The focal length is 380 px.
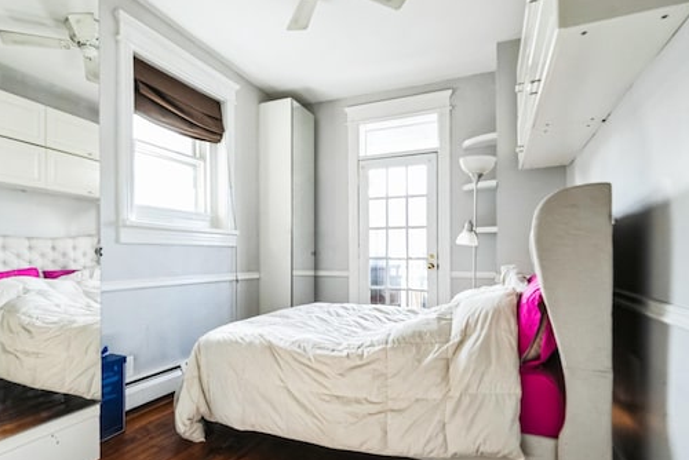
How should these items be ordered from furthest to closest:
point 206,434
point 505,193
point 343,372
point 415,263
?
point 415,263, point 505,193, point 206,434, point 343,372

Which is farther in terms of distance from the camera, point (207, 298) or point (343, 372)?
point (207, 298)

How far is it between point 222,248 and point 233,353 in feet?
5.57

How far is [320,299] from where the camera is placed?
13.9ft

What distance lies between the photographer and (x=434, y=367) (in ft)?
4.92

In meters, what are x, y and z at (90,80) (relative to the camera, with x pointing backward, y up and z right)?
(-1.93, 0.76, -1.30)

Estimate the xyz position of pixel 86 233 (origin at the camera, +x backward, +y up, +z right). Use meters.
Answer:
(-1.94, -0.02, -1.37)

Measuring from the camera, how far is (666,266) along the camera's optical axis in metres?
1.23

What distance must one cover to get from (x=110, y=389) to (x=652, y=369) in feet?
8.21

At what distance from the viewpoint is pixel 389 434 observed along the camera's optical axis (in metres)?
1.51

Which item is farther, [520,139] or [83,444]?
[520,139]

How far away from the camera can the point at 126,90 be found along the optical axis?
2500 millimetres

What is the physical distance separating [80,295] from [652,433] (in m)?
2.47

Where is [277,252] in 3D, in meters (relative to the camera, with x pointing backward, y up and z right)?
(-3.83, -0.24, -0.69)

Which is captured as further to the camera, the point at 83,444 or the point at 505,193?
the point at 505,193

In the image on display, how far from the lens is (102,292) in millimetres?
2245

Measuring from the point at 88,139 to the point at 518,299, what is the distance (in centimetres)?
218

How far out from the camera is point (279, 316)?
2389mm

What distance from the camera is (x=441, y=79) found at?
12.8 feet

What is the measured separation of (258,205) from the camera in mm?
3922

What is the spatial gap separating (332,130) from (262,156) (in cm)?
88

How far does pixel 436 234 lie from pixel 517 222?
0.93 m

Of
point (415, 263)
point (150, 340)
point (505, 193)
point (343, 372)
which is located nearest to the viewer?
point (343, 372)
